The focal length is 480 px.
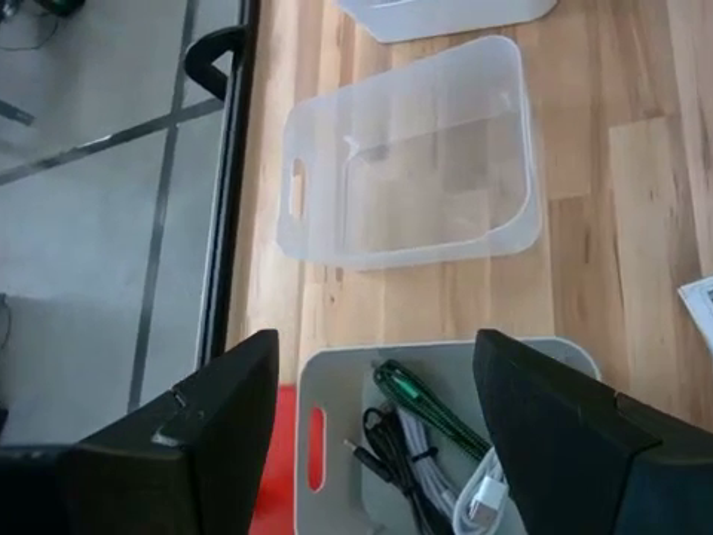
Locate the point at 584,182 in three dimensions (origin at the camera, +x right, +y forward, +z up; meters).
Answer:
(0.166, 0.355, 0.063)

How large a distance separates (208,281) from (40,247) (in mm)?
2690

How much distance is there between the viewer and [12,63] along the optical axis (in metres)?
3.425

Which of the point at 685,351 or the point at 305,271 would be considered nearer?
the point at 685,351

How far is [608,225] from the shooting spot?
1.117ft

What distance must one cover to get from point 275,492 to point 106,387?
6.547ft

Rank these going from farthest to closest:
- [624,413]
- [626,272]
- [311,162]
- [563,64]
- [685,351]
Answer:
[311,162] > [563,64] > [626,272] > [685,351] > [624,413]

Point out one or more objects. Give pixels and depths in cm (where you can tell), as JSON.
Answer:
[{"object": "grey bin", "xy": [563, 357]}, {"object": "green pen", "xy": [432, 412], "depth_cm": 34.4}]

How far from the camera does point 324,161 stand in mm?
449

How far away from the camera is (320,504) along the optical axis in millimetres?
342

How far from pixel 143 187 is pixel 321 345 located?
212.0 cm

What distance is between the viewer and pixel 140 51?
8.402 feet

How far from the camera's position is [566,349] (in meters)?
0.271

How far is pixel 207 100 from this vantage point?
2.160 metres

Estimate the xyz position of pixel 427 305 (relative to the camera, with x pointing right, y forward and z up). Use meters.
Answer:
(0.057, 0.396, -0.031)

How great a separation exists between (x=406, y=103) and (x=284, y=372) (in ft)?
0.885

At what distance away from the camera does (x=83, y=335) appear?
2251mm

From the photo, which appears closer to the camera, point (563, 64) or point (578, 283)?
point (578, 283)
